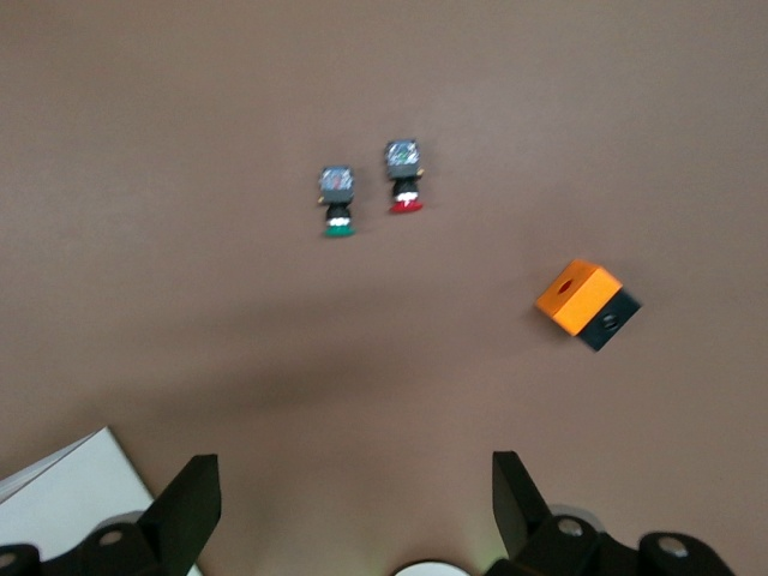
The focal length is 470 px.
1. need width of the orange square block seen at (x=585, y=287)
7.5 cm.
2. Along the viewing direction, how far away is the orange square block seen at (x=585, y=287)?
49.3 cm.
